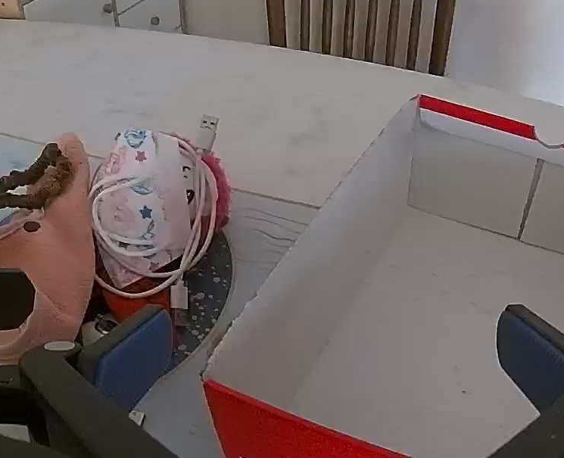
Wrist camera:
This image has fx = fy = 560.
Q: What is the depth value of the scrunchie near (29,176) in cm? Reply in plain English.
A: Maybe 41.1 cm.
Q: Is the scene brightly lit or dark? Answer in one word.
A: Bright
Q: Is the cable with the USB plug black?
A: No, the cable with the USB plug is white.
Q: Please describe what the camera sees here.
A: A pale tabletop holds an open box with red on the outside and white on the inside. To its left is a cluster of small items, including a coiled cable, a star-patterned white item and something pink, partly on a dark speckled round mat. Gripper fingers with blue pads reach in from the bottom, and upright wooden slats stand behind the table.
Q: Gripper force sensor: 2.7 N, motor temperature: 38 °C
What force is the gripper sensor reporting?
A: The gripper force sensor is reporting 2.7 N.
